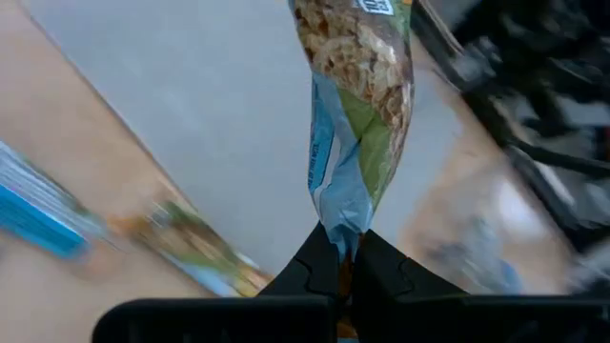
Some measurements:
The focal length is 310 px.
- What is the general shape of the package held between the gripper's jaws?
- Long and narrow, tapering at the bottom
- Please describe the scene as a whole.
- A black gripper at the bottom of the view grasps a wrapper printed in brown, green and light blue. Behind it, out of focus, are a pale grey area and a tan surface with other colourful packages. Dark, blurred structures occupy the upper right.
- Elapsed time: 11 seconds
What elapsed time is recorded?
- 11 seconds
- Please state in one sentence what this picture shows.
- A dark gripper holds a colourful snack-style wrapper upright above a blurred surface on which other packaged items lie.
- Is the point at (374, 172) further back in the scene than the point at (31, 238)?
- no
